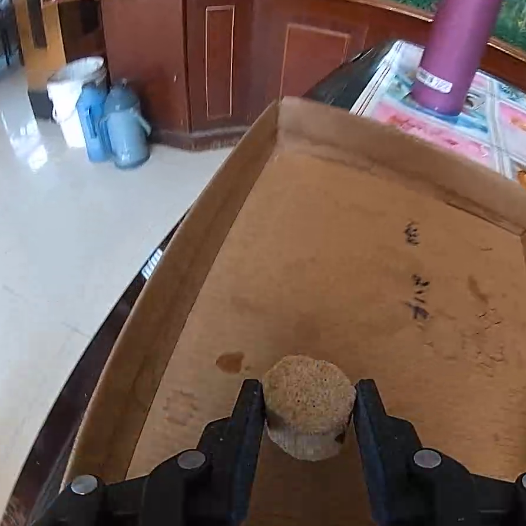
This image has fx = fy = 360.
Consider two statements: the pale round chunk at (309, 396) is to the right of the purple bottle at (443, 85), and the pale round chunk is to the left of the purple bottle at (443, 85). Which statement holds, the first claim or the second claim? The second claim
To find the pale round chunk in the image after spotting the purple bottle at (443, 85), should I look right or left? Left
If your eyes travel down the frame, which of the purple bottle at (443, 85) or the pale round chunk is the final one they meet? The pale round chunk
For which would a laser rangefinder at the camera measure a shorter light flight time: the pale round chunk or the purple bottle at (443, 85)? The pale round chunk
